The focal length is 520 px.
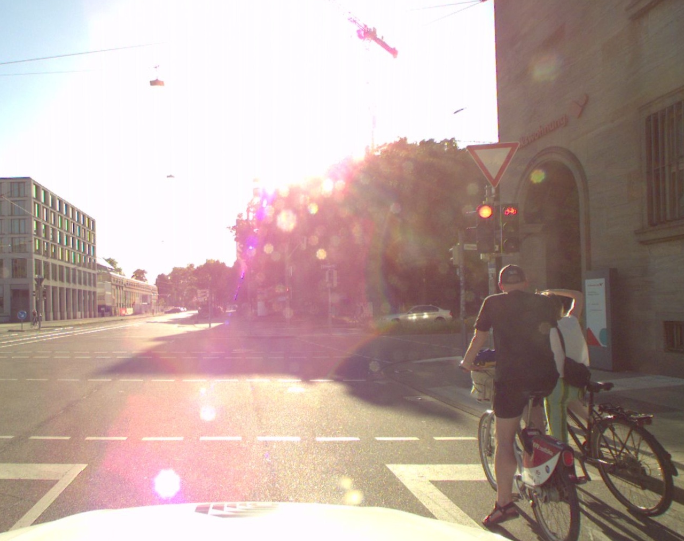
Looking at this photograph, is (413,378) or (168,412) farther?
(413,378)

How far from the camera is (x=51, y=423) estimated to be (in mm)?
6213

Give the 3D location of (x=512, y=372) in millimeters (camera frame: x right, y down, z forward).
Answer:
(1120, 714, 3906)

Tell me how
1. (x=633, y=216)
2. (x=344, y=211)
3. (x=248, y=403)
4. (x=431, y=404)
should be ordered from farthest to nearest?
1. (x=344, y=211)
2. (x=633, y=216)
3. (x=431, y=404)
4. (x=248, y=403)

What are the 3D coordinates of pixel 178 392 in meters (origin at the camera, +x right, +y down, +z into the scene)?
(-3.07, 2.24, 9.12)

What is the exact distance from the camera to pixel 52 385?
9390 mm

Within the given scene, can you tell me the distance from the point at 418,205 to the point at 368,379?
34.4 m

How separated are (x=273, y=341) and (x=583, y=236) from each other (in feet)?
42.7

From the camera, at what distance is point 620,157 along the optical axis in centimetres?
1161

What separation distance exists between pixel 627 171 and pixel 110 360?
13.2 meters

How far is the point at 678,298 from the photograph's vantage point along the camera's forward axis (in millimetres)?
10154

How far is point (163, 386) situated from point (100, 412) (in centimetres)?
264

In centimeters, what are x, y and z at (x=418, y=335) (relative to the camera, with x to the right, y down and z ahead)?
(310, 293, 2439)

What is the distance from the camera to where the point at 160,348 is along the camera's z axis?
1822 centimetres

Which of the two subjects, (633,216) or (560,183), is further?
(560,183)

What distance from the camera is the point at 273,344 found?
20.7 meters

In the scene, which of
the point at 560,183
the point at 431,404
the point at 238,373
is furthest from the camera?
the point at 560,183

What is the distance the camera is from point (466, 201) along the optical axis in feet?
175

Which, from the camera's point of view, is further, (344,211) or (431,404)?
(344,211)

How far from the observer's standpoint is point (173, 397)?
8700 millimetres

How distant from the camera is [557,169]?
1446cm

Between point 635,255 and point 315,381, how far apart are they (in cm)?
640

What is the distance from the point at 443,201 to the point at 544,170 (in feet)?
107
